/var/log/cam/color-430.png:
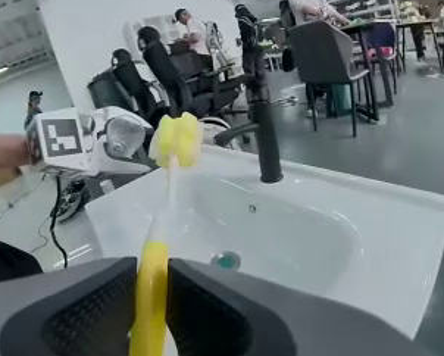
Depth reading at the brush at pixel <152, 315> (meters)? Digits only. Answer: 0.10
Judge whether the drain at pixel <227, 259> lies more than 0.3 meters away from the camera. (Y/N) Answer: Y
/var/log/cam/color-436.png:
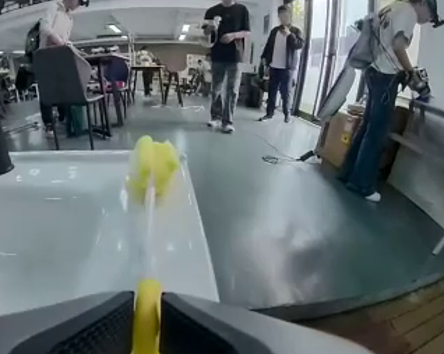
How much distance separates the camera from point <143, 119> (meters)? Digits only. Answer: 2.64
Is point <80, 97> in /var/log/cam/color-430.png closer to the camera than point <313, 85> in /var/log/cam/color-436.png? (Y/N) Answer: Y
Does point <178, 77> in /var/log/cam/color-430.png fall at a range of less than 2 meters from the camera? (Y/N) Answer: Y
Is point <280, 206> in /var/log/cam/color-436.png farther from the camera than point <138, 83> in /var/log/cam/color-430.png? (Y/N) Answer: N
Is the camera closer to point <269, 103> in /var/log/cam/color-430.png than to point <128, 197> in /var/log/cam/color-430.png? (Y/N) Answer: Y
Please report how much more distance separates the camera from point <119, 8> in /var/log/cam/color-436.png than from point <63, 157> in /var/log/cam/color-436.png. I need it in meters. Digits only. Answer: 3.82
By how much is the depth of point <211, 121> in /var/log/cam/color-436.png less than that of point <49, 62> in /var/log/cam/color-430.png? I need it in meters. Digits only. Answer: 0.59
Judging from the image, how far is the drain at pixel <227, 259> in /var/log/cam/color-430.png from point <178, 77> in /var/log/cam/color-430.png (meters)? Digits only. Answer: 1.43
